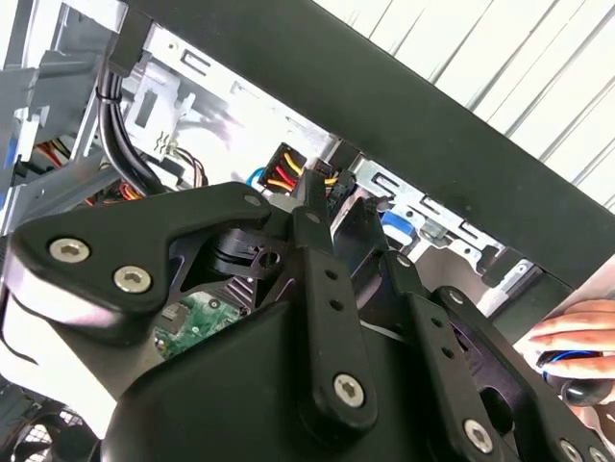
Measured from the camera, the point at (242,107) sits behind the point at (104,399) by 0.093 m.
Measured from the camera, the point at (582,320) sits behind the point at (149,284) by 0.303 m.
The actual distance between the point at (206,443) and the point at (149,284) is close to 0.029 m.
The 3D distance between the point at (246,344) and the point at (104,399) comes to 0.025 m.
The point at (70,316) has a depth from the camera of 0.064 m.
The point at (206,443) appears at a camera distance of 0.053 m.
